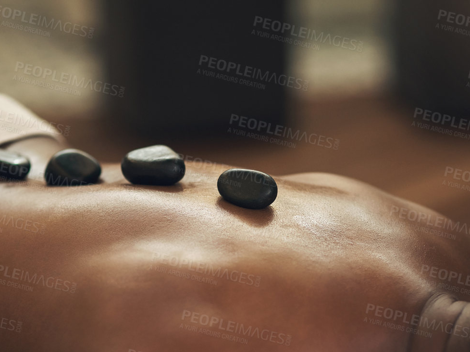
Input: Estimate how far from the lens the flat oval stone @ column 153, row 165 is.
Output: 0.996 m, roughly.
